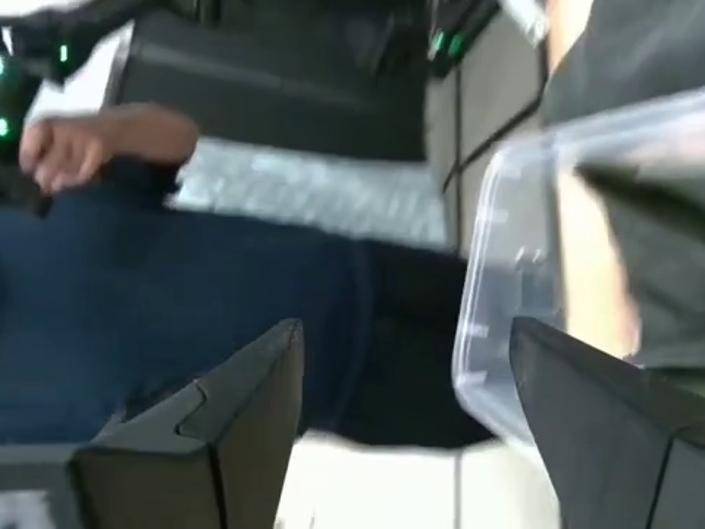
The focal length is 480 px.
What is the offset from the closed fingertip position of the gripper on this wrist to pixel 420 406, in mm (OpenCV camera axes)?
(98, 214, 667)

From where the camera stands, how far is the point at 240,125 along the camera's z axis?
94.33 inches

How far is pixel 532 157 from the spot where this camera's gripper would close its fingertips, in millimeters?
238

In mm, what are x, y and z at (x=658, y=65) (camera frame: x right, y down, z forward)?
(222, -144, 333)

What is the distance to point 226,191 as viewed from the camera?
223.6cm

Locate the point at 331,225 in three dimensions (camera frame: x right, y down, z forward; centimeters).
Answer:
(-10.2, -19.3, 236.3)

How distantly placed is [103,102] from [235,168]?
671mm

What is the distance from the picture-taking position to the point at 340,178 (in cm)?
249.2

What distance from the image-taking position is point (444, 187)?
269.5cm

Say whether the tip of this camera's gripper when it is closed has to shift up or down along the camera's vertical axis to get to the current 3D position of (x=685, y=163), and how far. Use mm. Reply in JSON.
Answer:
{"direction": "up", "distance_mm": 70}

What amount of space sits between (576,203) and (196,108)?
2239 mm

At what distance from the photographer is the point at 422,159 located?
274.0cm

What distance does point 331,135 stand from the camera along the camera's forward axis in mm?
2579

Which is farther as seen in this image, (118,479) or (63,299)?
(63,299)

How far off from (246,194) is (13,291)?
1.70 m

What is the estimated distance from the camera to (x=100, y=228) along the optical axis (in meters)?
0.65

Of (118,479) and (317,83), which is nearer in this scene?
(118,479)

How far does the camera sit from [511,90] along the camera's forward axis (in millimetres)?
2153

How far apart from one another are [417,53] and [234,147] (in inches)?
68.40

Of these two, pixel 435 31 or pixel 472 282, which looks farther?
pixel 435 31

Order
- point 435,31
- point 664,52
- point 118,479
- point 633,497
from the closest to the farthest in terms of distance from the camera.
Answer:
point 118,479
point 633,497
point 664,52
point 435,31

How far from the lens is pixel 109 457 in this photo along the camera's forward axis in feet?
0.13

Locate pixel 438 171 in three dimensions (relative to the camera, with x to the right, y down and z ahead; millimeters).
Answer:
(507, -548, 2774)

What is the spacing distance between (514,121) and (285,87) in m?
1.23

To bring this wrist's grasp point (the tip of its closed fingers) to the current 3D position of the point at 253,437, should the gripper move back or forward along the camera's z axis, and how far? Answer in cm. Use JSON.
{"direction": "back", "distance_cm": 3.5}

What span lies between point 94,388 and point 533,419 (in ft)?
2.06

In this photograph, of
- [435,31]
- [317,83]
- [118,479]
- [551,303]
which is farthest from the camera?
[317,83]
